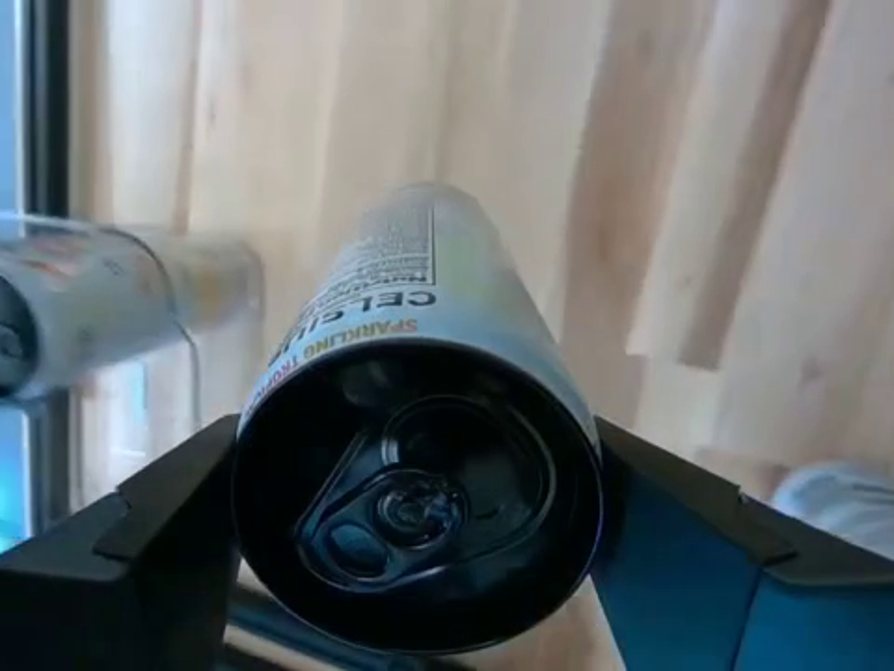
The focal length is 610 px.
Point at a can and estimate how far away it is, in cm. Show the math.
Location: (418, 481)
Edge pixels: (236, 528), (558, 359)
Span in the image = √((558 − 236)² + (528 − 359)²) = 364 px
Real span ≈ 5.2 cm
Distance from the camera = focal length × real span / span in the image = 610 × 5.2 / 364 = 8.7 cm
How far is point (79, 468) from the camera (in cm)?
46.2
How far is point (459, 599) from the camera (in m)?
0.089
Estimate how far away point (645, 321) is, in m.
0.306
